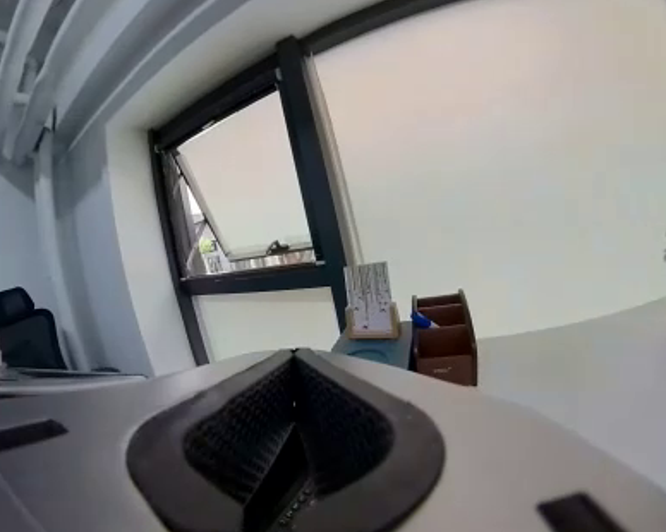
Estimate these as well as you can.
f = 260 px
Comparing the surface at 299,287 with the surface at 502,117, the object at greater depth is the surface at 299,287.
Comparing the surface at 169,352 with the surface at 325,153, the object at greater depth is the surface at 169,352.
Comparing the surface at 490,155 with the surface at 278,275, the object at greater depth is the surface at 278,275.
